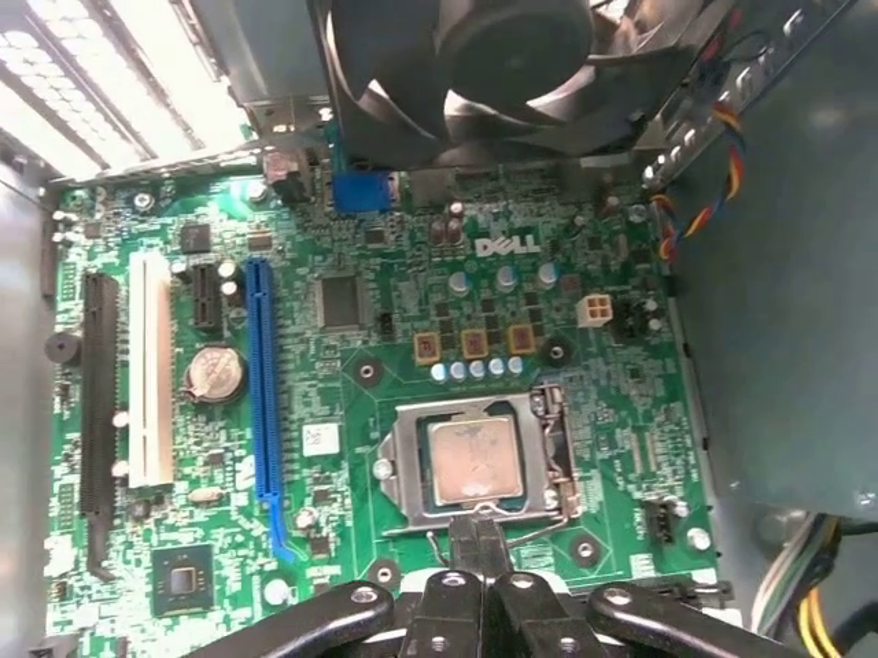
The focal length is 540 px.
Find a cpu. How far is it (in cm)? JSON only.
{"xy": [471, 459], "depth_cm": 19.9}
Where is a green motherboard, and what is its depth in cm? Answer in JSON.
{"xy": [372, 247], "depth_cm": 21.8}
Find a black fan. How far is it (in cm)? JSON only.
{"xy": [465, 56], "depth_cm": 12.4}
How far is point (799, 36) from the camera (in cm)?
14.8
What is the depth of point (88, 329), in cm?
19.7
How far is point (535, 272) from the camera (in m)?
0.218
